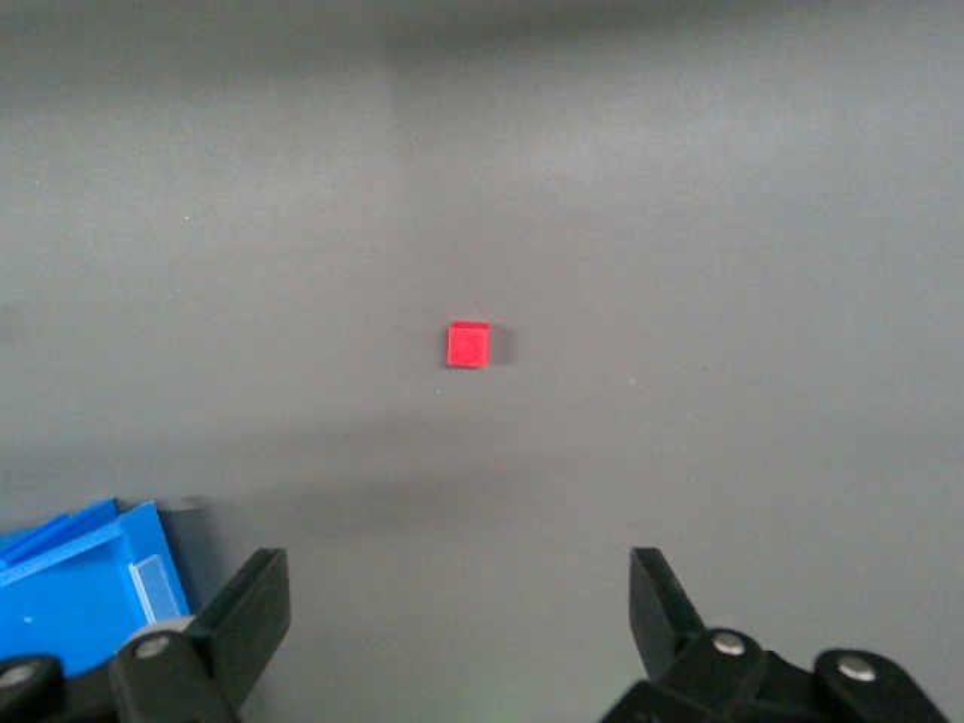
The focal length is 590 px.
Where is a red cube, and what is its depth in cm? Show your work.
Position in the image: (467, 335)
Opposite edges: (468, 321), (468, 366)
Apparent size = 366 - 321 = 45 px
Real size ≈ 4.3 cm
Distance from the camera = focal length * real size / apparent size = 590 * 4.3 / 45 = 56.4 cm
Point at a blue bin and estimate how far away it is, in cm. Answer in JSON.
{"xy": [88, 579], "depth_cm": 62.4}
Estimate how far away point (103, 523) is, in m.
0.59
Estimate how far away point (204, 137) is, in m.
0.54
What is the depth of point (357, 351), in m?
0.57
